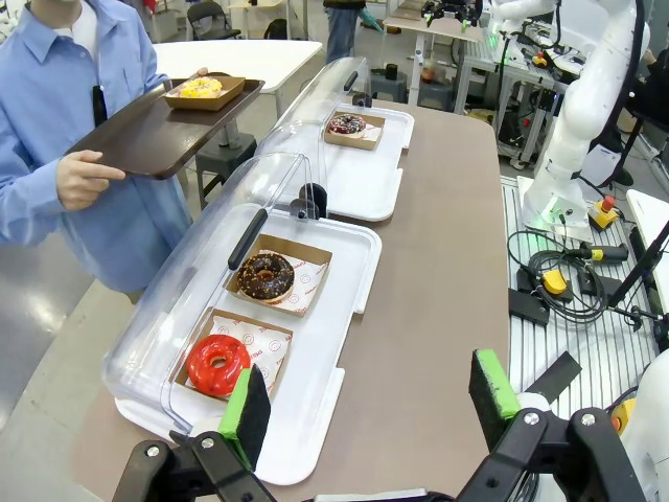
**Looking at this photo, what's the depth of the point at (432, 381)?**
52.4 cm.

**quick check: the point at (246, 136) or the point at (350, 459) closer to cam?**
The point at (350, 459).

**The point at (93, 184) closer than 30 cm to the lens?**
No.

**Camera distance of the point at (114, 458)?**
41.6 cm.

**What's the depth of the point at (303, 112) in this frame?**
67.1 cm.

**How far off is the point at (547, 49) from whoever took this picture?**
207.0 cm.

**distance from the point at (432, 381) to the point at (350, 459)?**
16.6 cm.

